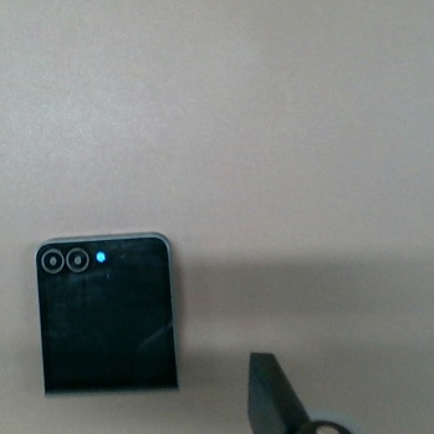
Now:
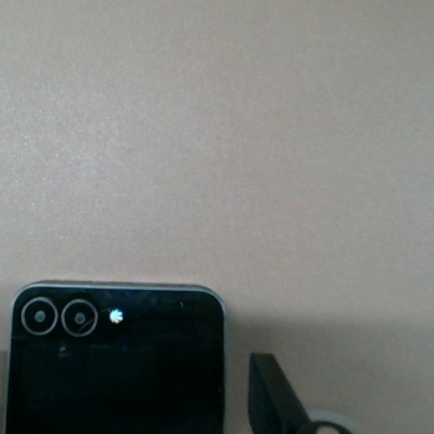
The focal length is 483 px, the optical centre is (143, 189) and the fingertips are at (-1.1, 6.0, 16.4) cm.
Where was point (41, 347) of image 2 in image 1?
[57, 280]
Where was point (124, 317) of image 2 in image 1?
[106, 257]
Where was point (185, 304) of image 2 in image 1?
[144, 246]
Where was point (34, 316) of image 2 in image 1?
[49, 261]
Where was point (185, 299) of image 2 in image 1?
[144, 243]
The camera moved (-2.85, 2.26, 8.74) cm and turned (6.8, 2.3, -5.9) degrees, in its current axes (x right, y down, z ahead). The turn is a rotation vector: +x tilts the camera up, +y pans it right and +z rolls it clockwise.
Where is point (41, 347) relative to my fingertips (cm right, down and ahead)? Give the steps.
Match in image 1: (57, 280)
Lens distortion: small
With the camera's turn undone = (57, 280) rotated by (-6.8, -2.3, 5.9) degrees = (22, 331)
Parallax in x = 22 − 41 = -19 px
Pixels from centre = 22 − 143 = -121 px
Depth = (focal length × move right − pixels from centre × move ahead) / parallax = (483 × (-2.85) − (-121) × 8.74) / (-19) = (-1376.55 − (-1057.54)) / (-19) = -319.01 / (-19) = 16.8 cm
Right of the camera = (x − centre x) × depth / focal length = (41 − 143) × 16.8 / 483 = -3.5 cm
Down from the camera = (y − centre y) × depth / focal length = (347 − 189) × 16.8 / 483 = 5.5 cm
From the fingertips = (right, down, depth) − fingertips = (-3.5, 5.5, 16.8) − (-1.1, 6.0, 16.4) = (-2.4, -0.5, 0.4) cm
Between the fingers? maybe
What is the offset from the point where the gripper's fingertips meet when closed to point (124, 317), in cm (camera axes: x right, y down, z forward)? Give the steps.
Match in image 1: (106, 257)
Lens distortion: small
With the camera's turn undone = (106, 257) rotated by (-6.8, -2.3, 5.9) degrees = (75, 312)
Parallax in x = 75 − 124 = -49 px
Pixels from centre = 75 − 143 = -68 px
Depth = (focal length × move right − pixels from centre × move ahead) / parallax = (483 × (-2.85) − (-68) × 8.74) / (-49) = (-1376.55 − (-594.32)) / (-49) = -782.23 / (-49) = 16.0 cm
Right of the camera = (x − centre x) × depth / focal length = (124 − 143) × 16.0 / 483 = -0.6 cm
Down from the camera = (y − centre y) × depth / focal length = (317 − 189) × 16.0 / 483 = 4.2 cm
From the fingertips = (right, down, depth) − fingertips = (-0.6, 4.2, 16.0) − (-1.1, 6.0, 16.4) = (0.5, -1.8, -0.4) cm
Between the fingers? maybe
